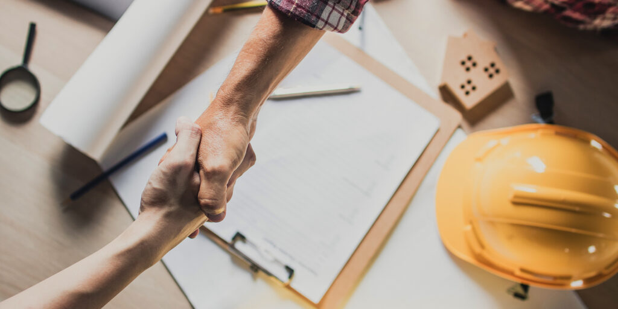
Q1. How wide does the hand have to open to take the pencil at <116, 168>?
A1. 7 mm

Q2. At what distance from the camera does the metal clip on clipboard appear?
A2. 449 mm

